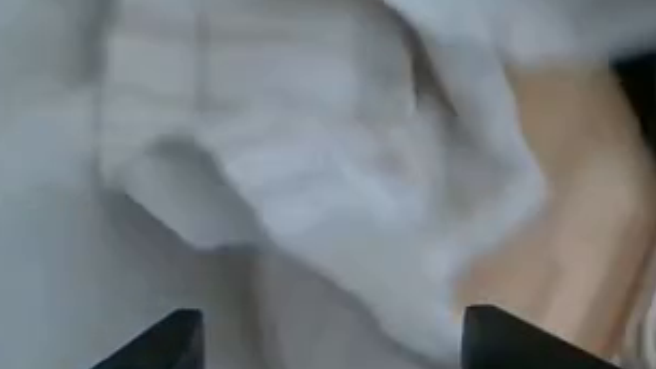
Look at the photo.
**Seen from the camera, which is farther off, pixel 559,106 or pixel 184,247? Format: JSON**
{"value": "pixel 559,106"}

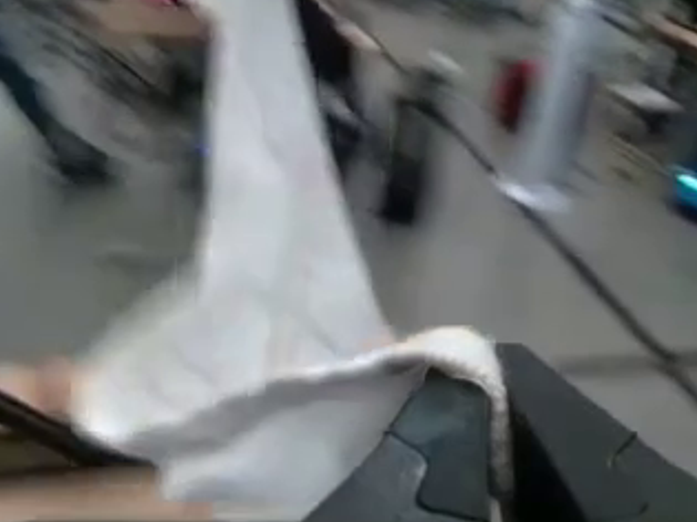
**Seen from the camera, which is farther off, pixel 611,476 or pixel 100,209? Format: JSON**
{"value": "pixel 100,209"}

